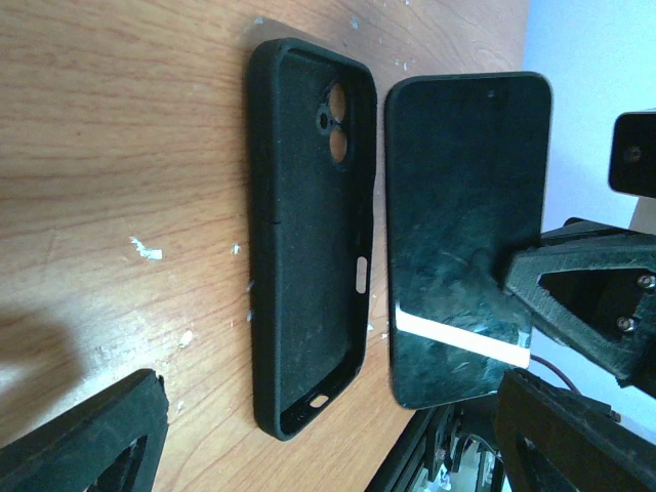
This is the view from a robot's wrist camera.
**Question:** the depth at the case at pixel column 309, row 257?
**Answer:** 0.17 meters

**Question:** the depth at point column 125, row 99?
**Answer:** 0.10 meters

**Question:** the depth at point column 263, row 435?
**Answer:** 0.16 meters

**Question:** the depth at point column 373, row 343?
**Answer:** 0.25 meters

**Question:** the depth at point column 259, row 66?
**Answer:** 0.12 meters

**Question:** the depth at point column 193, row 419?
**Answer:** 0.13 meters

